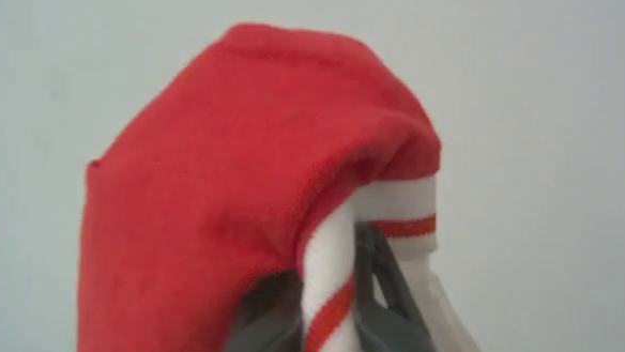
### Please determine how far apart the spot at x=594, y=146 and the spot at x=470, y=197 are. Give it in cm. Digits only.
9.7

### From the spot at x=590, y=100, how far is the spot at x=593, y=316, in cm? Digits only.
16.8

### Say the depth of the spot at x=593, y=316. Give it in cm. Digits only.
39.1

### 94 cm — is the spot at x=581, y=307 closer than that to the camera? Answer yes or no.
yes

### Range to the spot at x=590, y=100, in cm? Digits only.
34.1

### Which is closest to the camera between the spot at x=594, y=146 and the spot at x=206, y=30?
spot at x=594, y=146

